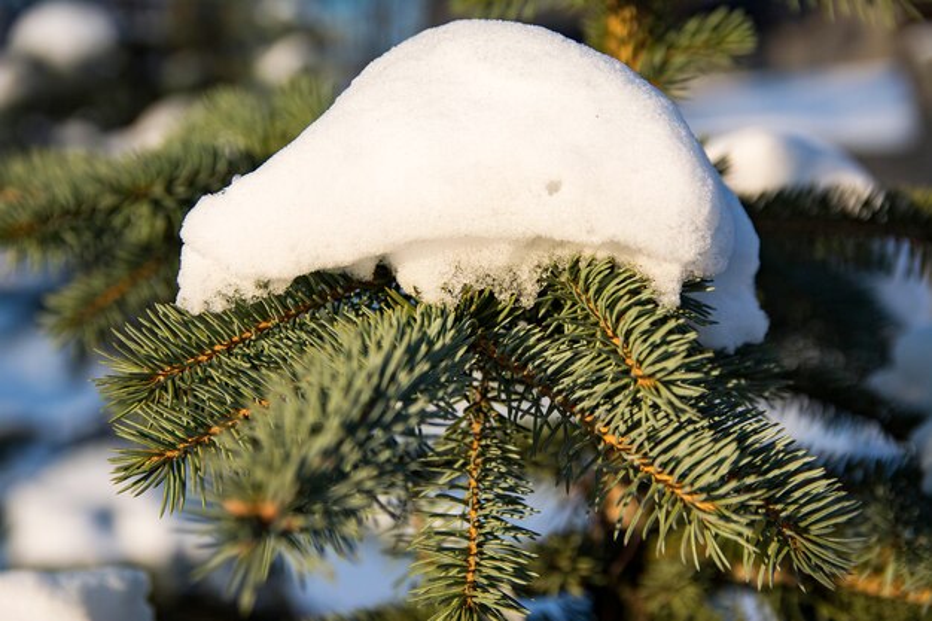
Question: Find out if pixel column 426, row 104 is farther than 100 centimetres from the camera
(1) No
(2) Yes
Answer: (1)

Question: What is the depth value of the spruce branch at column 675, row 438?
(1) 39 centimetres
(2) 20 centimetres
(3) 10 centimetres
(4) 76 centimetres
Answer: (1)

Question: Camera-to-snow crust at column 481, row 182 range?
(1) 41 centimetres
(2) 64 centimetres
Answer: (1)

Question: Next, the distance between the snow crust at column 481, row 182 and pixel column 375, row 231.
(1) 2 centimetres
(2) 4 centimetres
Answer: (2)

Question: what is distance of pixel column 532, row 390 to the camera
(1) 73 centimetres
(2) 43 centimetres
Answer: (2)

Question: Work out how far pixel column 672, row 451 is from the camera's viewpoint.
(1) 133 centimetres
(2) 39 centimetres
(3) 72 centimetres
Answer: (2)

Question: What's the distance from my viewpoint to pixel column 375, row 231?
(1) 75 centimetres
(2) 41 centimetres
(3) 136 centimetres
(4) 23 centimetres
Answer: (2)

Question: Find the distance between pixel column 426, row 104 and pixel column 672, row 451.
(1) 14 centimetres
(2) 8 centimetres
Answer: (1)

